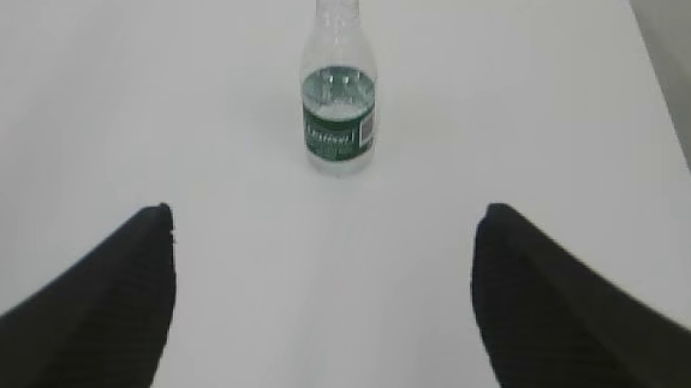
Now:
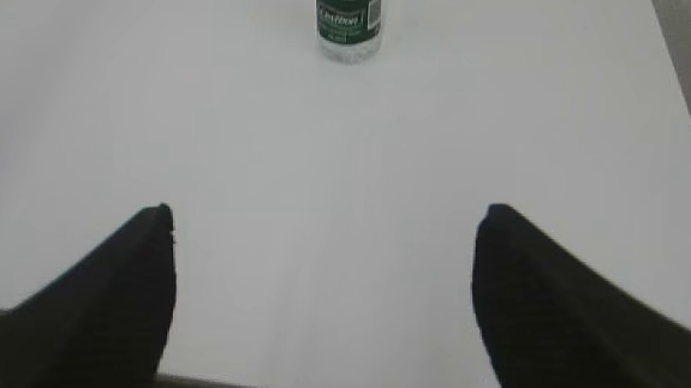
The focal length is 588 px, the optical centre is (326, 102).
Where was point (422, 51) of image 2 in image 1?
[419, 162]
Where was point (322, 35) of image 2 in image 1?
[311, 150]
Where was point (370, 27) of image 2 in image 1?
[362, 143]
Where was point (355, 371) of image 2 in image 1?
out of view
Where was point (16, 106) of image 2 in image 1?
out of view
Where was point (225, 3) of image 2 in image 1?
[207, 103]
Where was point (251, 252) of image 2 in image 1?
out of view
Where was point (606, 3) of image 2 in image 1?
[615, 104]
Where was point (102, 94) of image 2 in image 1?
[69, 217]
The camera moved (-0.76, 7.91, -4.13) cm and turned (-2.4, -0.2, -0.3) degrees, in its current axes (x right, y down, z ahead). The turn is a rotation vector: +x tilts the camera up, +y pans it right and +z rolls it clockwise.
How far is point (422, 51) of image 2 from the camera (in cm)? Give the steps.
Match in image 1: (419, 162)
Lens distortion: small
With the camera's turn undone = (419, 162) rotated by (2.4, 0.2, 0.3) degrees = (421, 138)
Shift in y = 138 − 51 = 87 px
Pixels from centre = 138 − 102 = 36 px
Depth = (focal length × move down − pixels from centre × move ahead) / shift = (588 × 7.91 − 36 × (-4.13)) / 87 = (4651.08 − (-148.68)) / 87 = 4799.76 / 87 = 55.2 cm
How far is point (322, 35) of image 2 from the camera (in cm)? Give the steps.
Match in image 1: (311, 150)
Lens distortion: small
With the camera's turn undone = (311, 150) rotated by (2.4, 0.2, 0.3) degrees = (313, 125)
Shift in y = 125 − 35 = 90 px
Pixels from centre = 125 − 102 = 23 px
Depth = (focal length × move down − pixels from centre × move ahead) / shift = (588 × 7.91 − 23 × (-4.13)) / 90 = (4651.08 − (-94.99)) / 90 = 4746.07 / 90 = 52.7 cm
